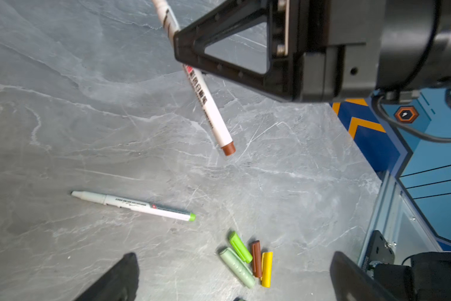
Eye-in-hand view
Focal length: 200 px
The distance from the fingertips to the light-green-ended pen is 16.7cm.
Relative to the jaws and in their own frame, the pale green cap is 0.1cm right, 15.3cm down and 10.2cm forward.
